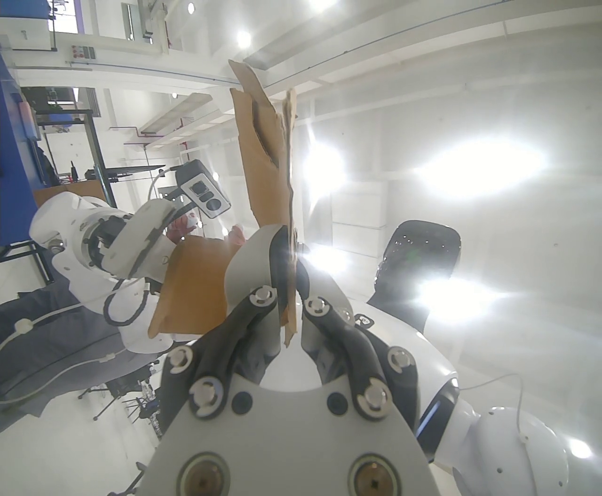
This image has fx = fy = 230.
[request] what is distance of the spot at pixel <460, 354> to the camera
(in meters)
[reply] approximately 3.65 meters
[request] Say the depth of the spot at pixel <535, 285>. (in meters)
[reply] approximately 2.92 meters
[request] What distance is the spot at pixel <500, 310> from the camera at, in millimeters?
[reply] approximately 3253 millimeters
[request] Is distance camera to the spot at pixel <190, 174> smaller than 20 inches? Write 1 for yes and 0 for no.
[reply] 1
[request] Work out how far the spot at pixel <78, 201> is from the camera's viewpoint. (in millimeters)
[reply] approximately 261 millimeters
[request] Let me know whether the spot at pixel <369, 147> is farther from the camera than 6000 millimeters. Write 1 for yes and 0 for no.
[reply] 0
